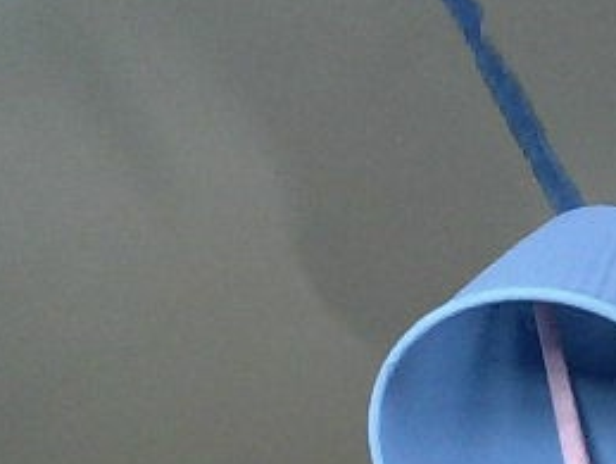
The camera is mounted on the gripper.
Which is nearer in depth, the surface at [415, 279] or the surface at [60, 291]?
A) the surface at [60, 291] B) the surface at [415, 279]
B) the surface at [415, 279]
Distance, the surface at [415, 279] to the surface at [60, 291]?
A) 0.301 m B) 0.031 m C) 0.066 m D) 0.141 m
D) 0.141 m
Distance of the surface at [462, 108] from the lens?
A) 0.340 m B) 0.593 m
A) 0.340 m
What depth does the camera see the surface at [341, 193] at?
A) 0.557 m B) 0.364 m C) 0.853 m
B) 0.364 m
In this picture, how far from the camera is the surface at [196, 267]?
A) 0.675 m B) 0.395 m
B) 0.395 m
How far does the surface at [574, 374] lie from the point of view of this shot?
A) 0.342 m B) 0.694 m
A) 0.342 m
